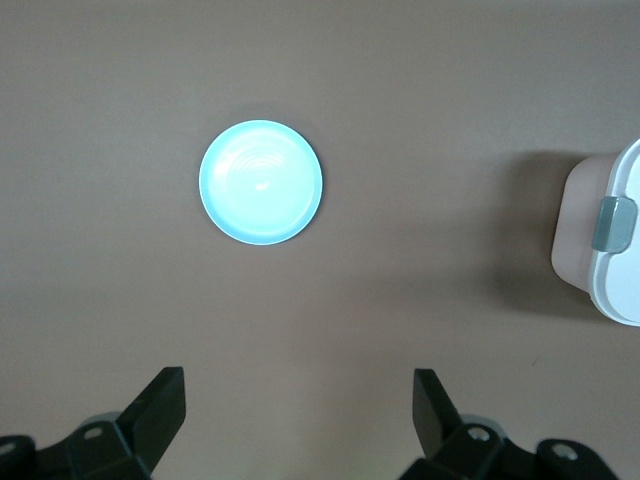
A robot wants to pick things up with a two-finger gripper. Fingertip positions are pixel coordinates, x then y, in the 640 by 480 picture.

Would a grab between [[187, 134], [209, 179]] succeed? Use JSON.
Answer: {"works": false, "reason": "finger_hits_object"}

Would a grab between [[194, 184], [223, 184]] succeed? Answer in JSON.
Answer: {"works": true}

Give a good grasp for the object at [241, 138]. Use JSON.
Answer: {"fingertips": [[255, 118], [257, 147]]}

